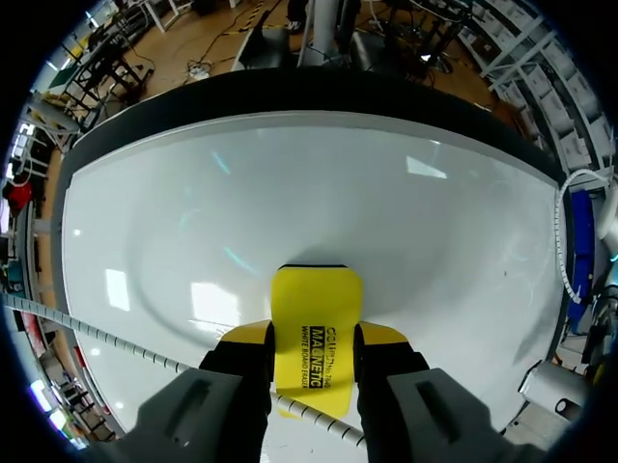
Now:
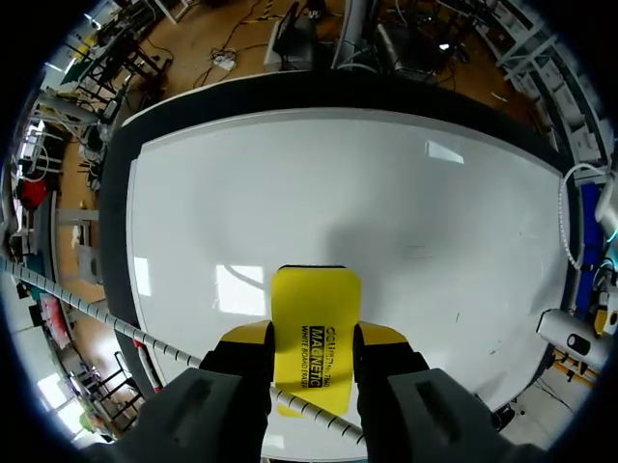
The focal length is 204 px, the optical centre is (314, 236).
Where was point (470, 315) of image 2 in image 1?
hidden
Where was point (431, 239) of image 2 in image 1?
hidden
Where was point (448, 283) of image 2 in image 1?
hidden
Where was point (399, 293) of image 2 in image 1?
hidden
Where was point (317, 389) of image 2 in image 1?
moved
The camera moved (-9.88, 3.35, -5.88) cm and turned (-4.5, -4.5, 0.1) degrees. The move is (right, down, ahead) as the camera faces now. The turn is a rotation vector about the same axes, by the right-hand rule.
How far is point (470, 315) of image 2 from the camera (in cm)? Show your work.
In image 1: hidden, so can't triangulate
Estimated depth ≈ 19.1 cm
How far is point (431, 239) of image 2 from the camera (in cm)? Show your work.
In image 1: hidden, so can't triangulate
Estimated depth ≈ 19.1 cm
